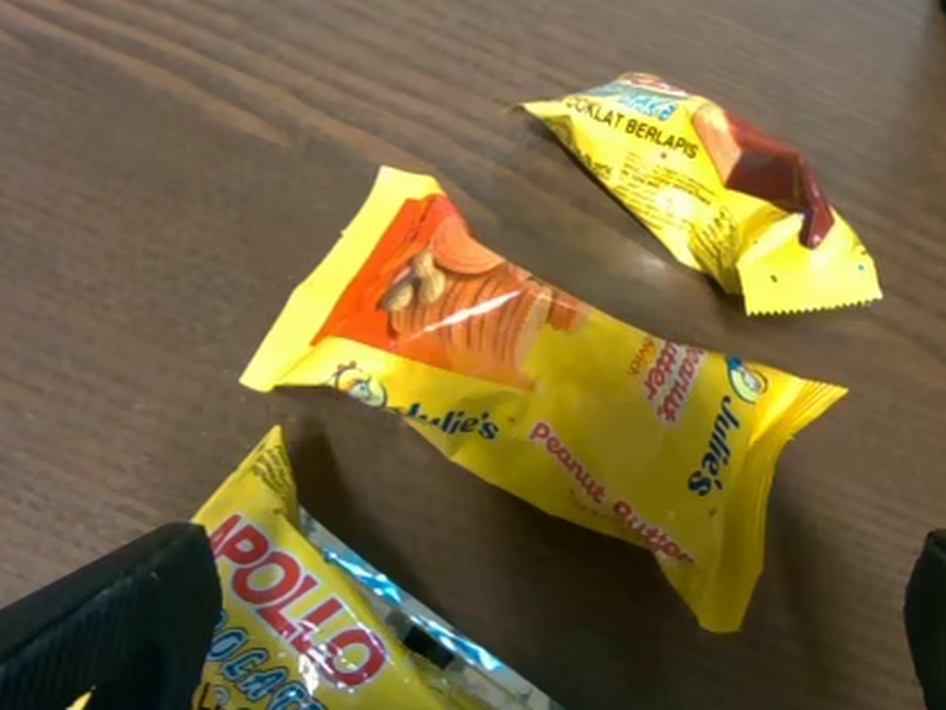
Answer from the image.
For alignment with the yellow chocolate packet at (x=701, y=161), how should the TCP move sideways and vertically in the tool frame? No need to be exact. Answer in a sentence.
To line the gripper up with the yellow chocolate packet at (x=701, y=161), it should move 0.04 m right and 0.02 m up.

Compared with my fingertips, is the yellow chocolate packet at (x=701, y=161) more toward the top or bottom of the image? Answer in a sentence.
The yellow chocolate packet at (x=701, y=161) is closer to the top edge than the fingertips.

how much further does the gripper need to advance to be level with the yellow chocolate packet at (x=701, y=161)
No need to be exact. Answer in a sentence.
Ignoring sideways offset, the yellow chocolate packet at (x=701, y=161) is ahead of the fingertips along the approach axis by 0.13 m.

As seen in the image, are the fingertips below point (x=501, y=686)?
No.

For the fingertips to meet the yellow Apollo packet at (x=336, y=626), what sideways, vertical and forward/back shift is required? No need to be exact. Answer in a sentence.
I can touch the yellow Apollo packet at (x=336, y=626) with my fingertips by moving 0.03 m left, 0.02 m down and 0.01 m forward.

